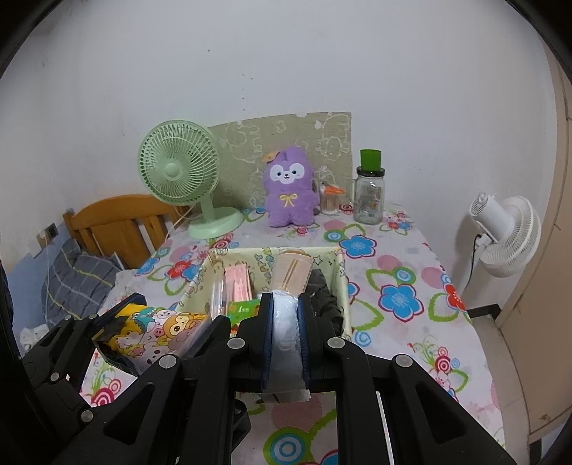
* **true width of the purple plush toy:** 125 mm
* **the purple plush toy range from camera:** 547 mm
* **the green lid @ column 370, row 157 / the purple plush toy @ column 290, row 197 distance:** 222 mm
